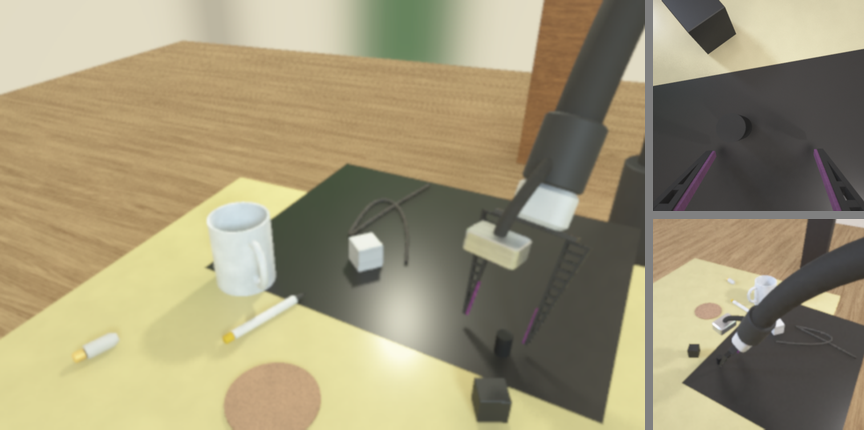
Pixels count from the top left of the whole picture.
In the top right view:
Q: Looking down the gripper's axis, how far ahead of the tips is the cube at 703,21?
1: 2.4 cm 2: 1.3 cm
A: 1: 2.4 cm
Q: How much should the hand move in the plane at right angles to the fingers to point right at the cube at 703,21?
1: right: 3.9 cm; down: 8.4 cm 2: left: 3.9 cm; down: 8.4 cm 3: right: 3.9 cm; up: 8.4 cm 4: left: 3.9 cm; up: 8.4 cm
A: 4: left: 3.9 cm; up: 8.4 cm
